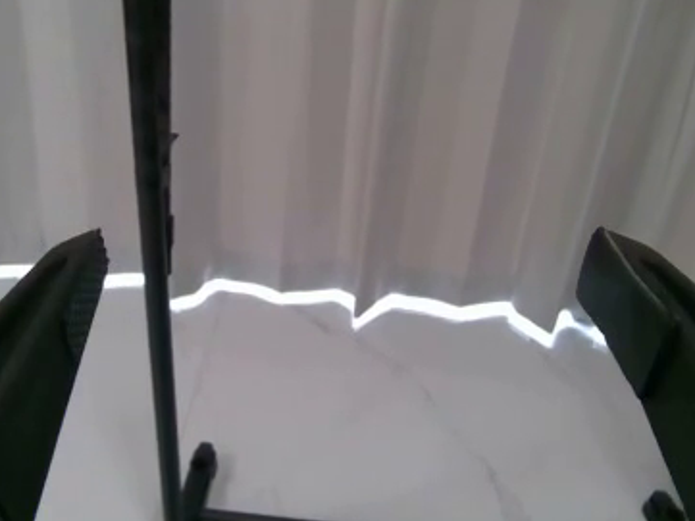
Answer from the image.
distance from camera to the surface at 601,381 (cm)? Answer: ~128.5 cm.
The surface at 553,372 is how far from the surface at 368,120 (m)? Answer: ~0.626 m.
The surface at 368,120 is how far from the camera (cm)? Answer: ~124.0 cm.
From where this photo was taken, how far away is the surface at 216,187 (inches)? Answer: ~51.8 in.
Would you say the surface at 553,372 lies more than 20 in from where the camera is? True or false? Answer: True.
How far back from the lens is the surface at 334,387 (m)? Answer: ~1.161 m.
